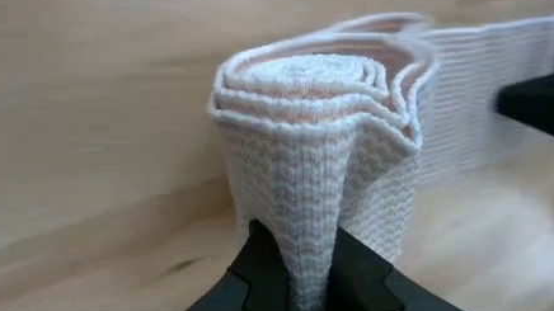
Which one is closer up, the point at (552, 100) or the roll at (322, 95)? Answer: the roll at (322, 95)
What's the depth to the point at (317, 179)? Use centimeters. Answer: 8.5 centimeters
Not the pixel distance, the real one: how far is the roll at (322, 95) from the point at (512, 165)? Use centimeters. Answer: 21.5 centimeters
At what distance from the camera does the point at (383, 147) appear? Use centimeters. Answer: 10.4 centimeters
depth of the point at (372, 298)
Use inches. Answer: 2.5 inches
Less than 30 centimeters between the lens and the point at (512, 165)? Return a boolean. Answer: true
